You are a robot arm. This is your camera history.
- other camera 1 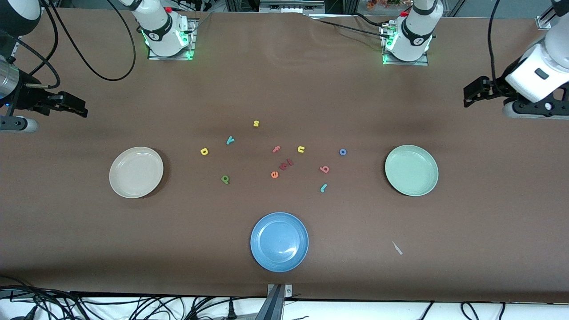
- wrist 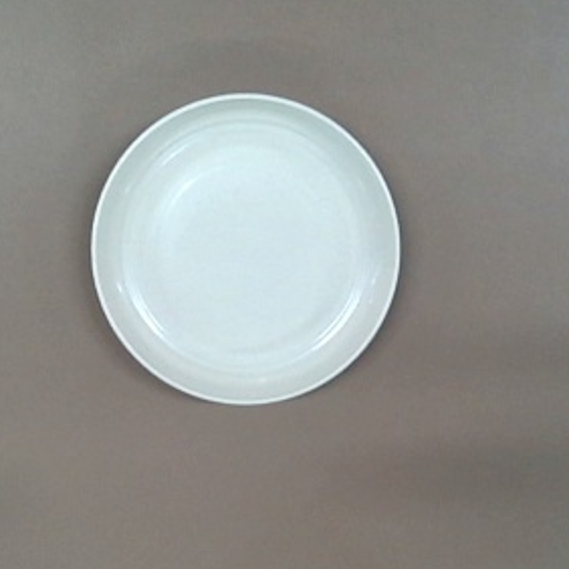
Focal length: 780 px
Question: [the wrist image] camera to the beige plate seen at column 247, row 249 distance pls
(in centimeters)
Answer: ~52.1 centimeters.

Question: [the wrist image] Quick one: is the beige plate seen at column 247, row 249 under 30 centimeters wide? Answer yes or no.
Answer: Yes.

